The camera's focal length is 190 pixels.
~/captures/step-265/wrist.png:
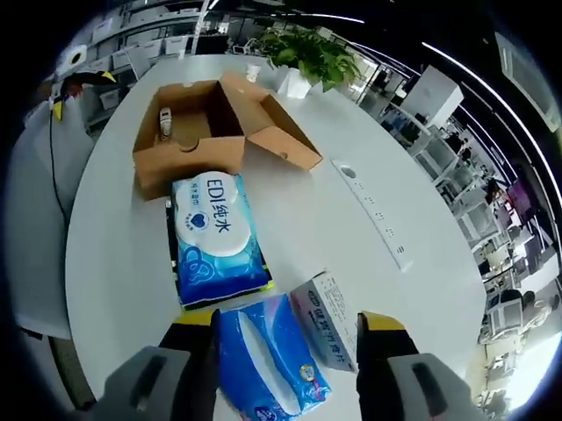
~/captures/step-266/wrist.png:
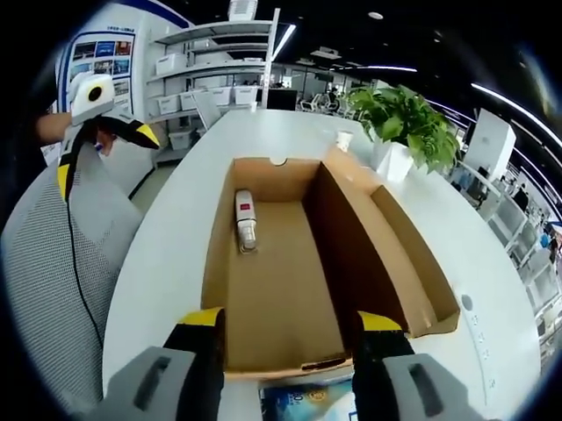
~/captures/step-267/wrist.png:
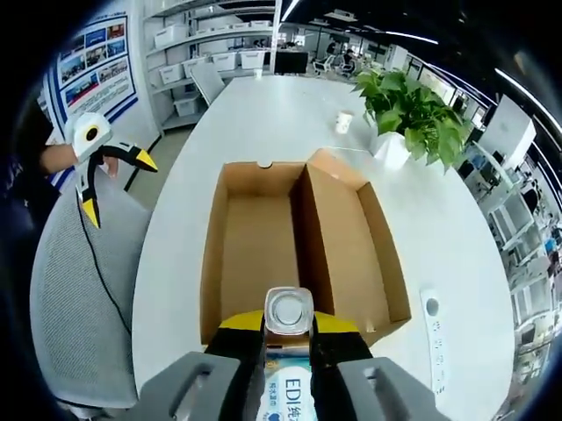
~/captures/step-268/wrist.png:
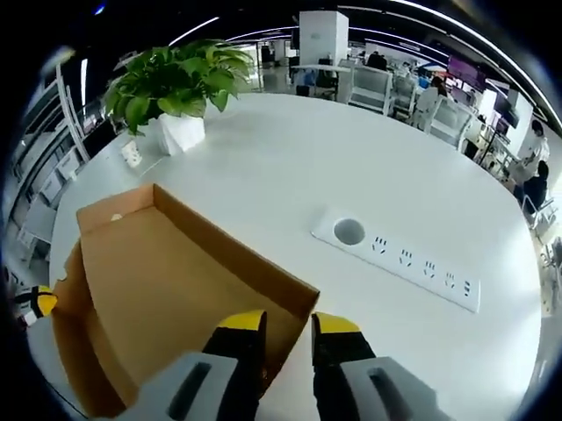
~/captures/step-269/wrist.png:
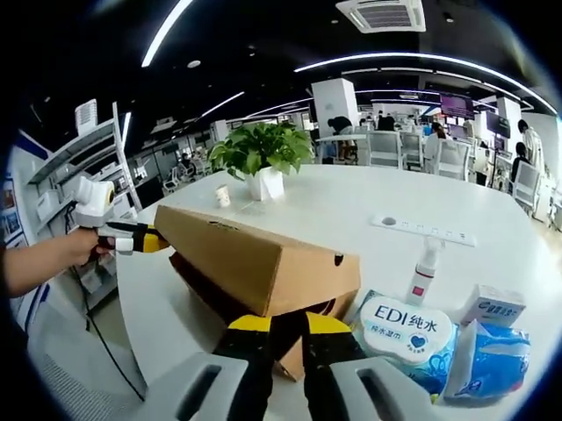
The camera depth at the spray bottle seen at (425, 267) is 17 centimetres.
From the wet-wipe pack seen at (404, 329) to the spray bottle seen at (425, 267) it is 8 centimetres.
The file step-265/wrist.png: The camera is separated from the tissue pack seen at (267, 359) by 13 centimetres.
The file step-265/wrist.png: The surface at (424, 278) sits 32 centimetres from the camera.
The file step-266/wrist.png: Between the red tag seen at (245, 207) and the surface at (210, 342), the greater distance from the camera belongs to the red tag seen at (245, 207).
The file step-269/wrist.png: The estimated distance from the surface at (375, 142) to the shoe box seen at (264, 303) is 250 centimetres.
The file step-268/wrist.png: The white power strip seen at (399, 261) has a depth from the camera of 21 centimetres.
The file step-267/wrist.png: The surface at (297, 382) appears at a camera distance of 17 centimetres.
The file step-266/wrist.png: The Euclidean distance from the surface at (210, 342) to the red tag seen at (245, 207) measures 23 centimetres.
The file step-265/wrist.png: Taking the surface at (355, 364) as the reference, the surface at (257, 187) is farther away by 16 centimetres.
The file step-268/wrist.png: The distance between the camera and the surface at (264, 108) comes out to 56 centimetres.
